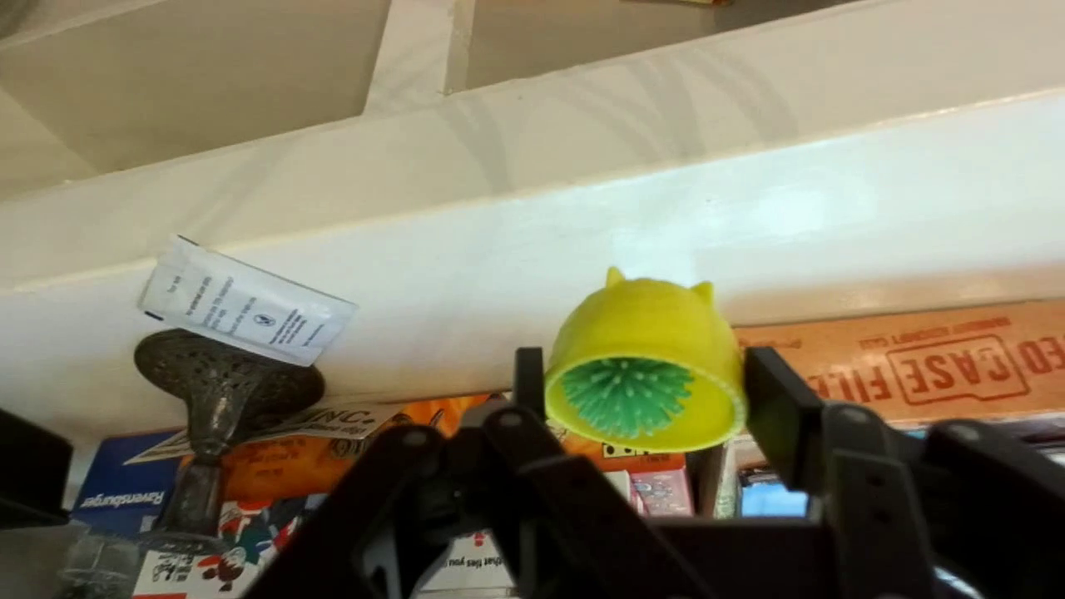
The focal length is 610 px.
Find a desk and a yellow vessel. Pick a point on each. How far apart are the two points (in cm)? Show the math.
Desk: at (498, 258), depth ≈ 24.5 cm
Yellow vessel: at (645, 320), depth ≈ 14.9 cm
Difference across the image ≈ 4.7 cm
Depth difference = 24.5 − 14.9 = 9.6 cm
Total distance = √(difference across the image² + depth difference²) = √(4.7² + 9.6²) = 10.7 cm
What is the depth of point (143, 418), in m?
0.373
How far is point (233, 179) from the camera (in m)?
0.268
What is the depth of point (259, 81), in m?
0.628
